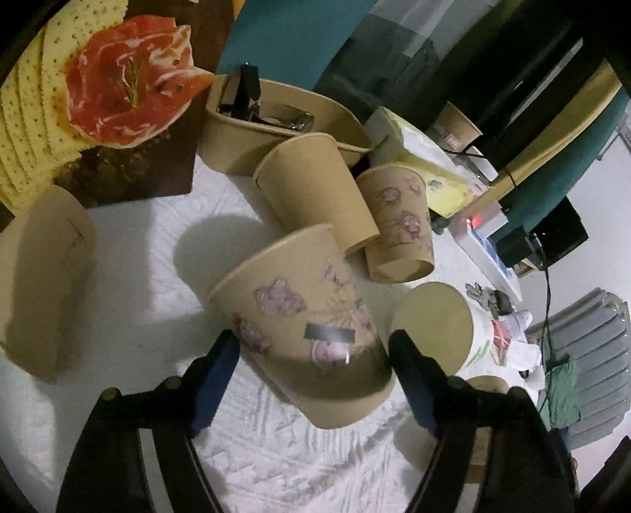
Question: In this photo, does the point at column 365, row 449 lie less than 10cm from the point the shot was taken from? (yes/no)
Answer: no

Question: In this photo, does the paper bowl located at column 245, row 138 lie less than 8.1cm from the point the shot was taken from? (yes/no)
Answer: no

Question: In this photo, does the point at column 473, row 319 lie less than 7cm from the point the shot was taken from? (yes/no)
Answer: no

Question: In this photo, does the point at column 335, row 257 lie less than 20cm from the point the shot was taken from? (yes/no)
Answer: yes

